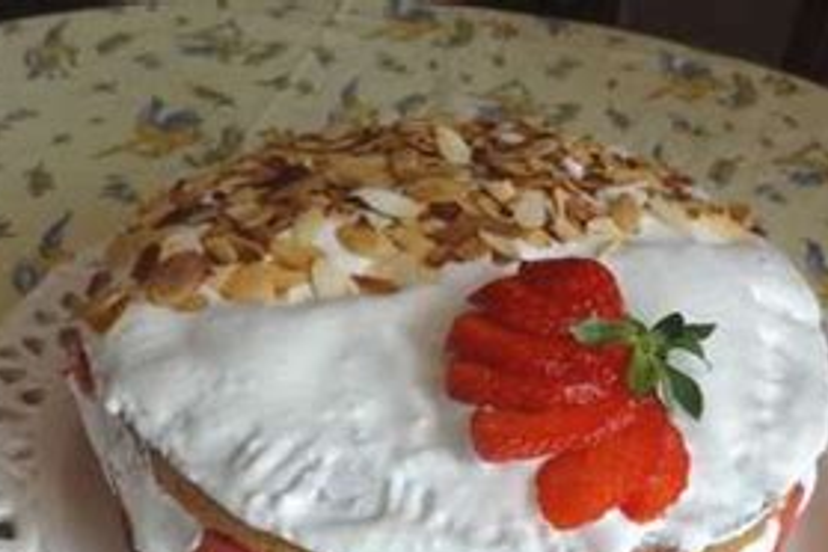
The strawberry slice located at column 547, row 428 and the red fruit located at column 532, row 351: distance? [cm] roughly 2.4 cm
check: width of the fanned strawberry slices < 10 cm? Yes
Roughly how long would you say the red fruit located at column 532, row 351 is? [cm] It measures roughly 5.0 cm.
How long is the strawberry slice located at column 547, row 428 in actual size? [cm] Best guess, 4.5 cm.
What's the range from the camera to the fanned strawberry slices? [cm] It's 76.8 cm away.
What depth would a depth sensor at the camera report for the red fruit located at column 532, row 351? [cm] About 77.2 cm.
